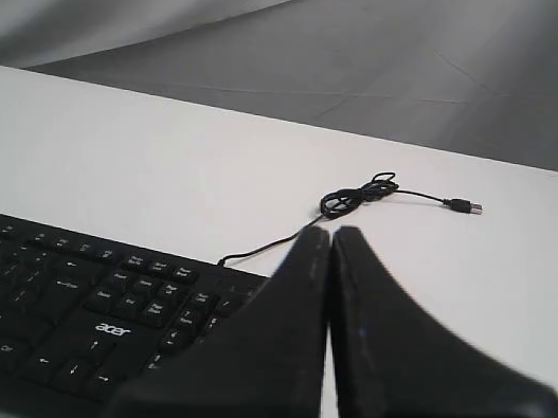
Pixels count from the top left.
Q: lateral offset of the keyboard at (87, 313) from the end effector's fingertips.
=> Measured left/right from the fingertips, the keyboard at (87, 313) sits 15.3 centimetres to the left.
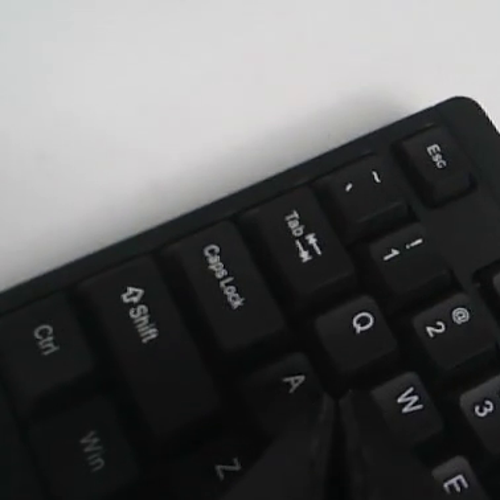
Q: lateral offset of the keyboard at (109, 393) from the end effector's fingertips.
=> Measured left/right from the fingertips, the keyboard at (109, 393) sits 4.5 centimetres to the left.
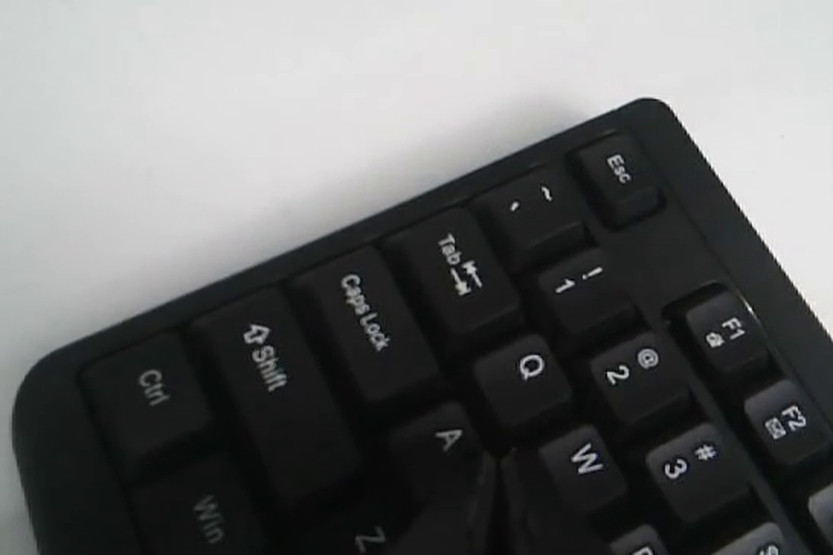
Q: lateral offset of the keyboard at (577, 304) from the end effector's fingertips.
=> Measured left/right from the fingertips, the keyboard at (577, 304) sits 1.6 centimetres to the right.
